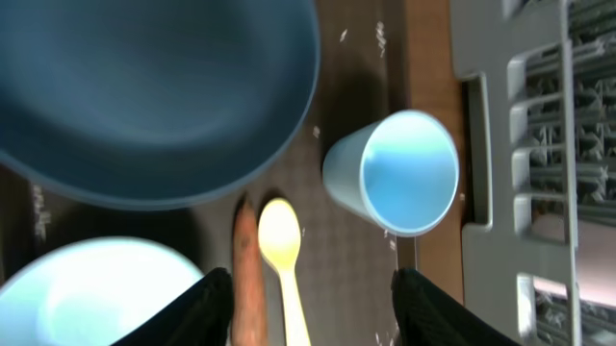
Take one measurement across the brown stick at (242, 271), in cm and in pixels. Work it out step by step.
True size ≈ 2.0 cm
Edge pixels: (233, 271), (261, 271)
Apparent size = 261 − 233 = 28 px
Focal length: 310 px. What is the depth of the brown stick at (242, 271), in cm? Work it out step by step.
Depth = focal length × true size ÷ apparent size = 310 × 2.0 ÷ 28 = 22.1 cm
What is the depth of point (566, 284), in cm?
24.0
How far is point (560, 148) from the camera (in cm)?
23.9
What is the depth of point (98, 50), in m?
0.206
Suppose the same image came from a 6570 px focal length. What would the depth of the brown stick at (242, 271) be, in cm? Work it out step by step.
Depth = focal length × true size ÷ apparent size = 6570 × 2.0 ÷ 28 = 469.3 cm
